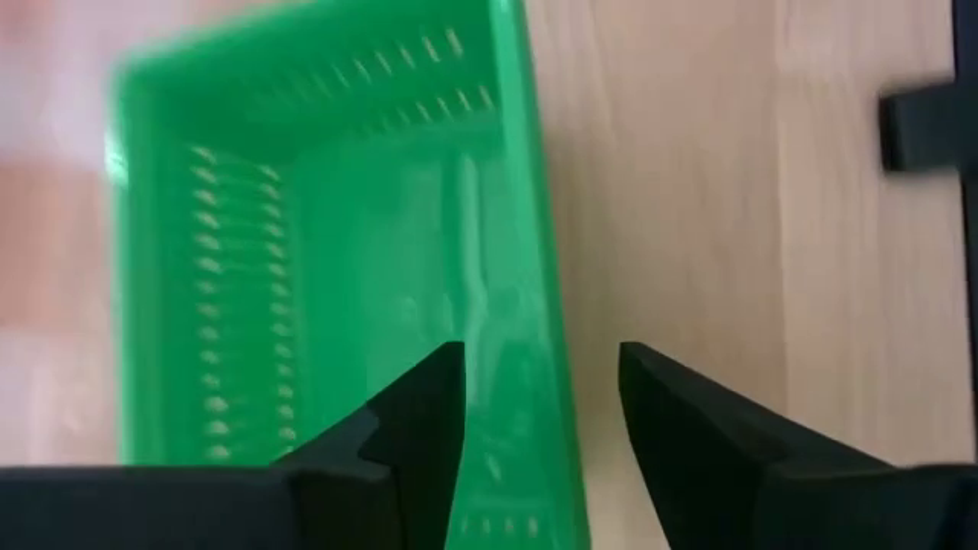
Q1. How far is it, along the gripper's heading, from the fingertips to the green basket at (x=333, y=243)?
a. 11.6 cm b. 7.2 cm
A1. b.

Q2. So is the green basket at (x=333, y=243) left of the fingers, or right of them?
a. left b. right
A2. a.

